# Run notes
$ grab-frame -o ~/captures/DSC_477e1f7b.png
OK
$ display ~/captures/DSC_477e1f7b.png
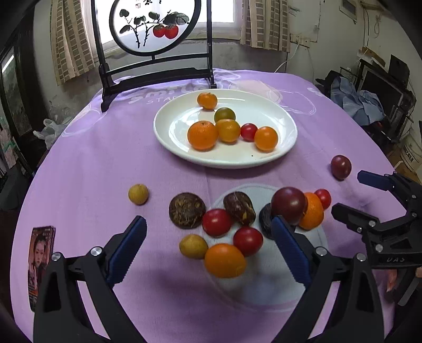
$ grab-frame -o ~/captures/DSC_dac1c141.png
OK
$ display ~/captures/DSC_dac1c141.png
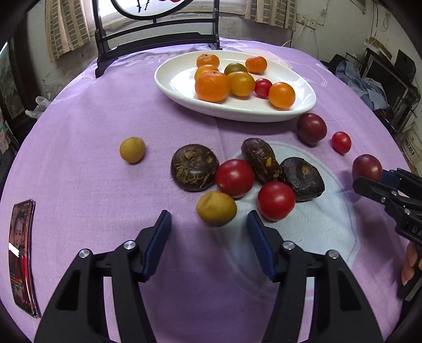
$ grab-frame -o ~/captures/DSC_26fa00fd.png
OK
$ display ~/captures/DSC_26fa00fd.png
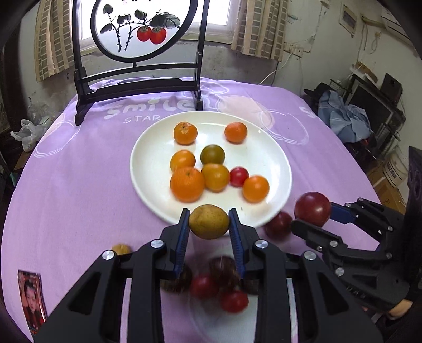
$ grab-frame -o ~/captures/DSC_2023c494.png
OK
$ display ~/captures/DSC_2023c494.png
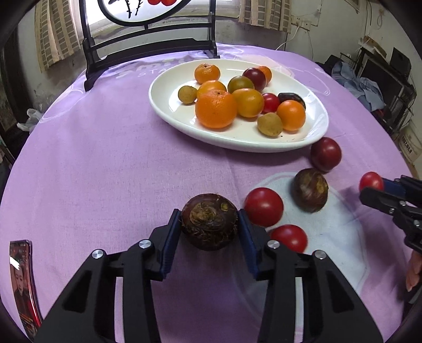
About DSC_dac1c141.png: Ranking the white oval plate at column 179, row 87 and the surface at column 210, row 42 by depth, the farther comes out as the surface at column 210, row 42.
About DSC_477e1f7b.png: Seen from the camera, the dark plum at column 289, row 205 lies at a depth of 13.3 centimetres.
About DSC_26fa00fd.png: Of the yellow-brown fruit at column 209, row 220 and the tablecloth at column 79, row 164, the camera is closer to the yellow-brown fruit.
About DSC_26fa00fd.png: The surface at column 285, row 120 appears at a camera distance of 39.9 centimetres.
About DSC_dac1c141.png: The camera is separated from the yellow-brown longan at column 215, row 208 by 10.7 centimetres.
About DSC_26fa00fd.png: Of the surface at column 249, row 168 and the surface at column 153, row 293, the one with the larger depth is the surface at column 249, row 168.
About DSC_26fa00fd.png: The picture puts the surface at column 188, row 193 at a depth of 19.5 centimetres.
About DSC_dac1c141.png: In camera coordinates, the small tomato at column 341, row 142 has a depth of 15.9 centimetres.
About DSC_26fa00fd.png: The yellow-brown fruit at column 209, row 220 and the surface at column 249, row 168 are 18.9 centimetres apart.
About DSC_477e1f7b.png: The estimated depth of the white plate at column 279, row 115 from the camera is 29.5 centimetres.
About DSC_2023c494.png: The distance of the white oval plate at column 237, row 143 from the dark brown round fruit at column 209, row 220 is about 6.4 centimetres.
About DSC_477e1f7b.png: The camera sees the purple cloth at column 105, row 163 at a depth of 24.3 centimetres.
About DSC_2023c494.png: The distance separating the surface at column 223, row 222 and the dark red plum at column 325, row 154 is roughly 13.0 centimetres.
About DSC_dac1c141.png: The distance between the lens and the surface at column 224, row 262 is 10.6 centimetres.
